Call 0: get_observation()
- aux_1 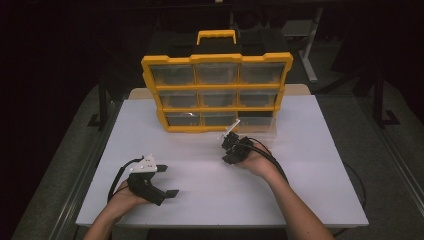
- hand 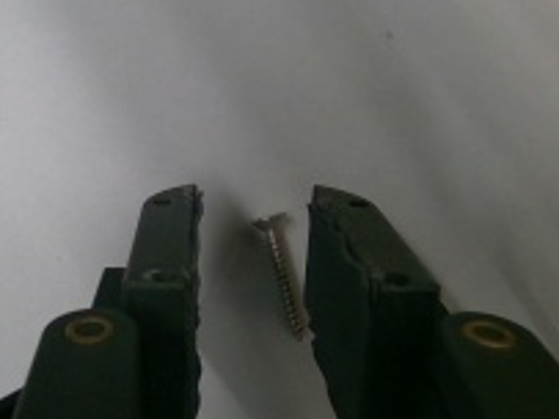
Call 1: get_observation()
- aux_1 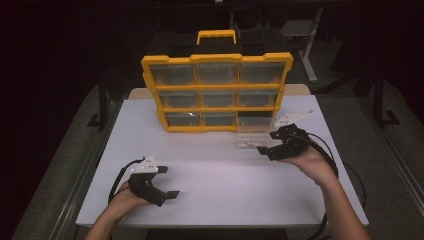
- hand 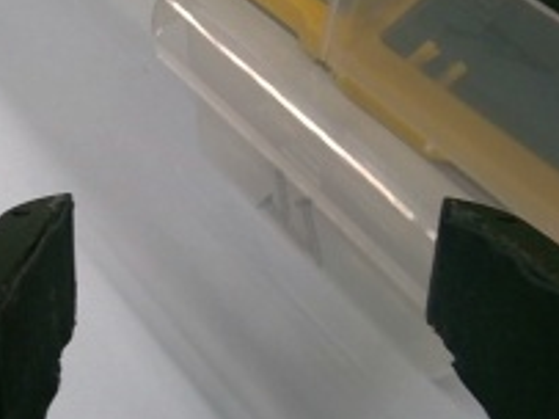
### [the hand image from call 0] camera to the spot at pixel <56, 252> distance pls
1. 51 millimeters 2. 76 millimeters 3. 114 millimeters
3

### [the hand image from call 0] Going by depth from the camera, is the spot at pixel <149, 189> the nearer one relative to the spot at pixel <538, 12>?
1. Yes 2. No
1

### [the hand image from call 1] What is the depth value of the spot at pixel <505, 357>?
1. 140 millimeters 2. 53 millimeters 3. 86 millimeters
3

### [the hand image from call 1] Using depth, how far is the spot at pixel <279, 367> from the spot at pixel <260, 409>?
16 millimeters.

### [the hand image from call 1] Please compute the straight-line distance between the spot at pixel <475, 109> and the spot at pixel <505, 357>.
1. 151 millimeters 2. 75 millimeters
1

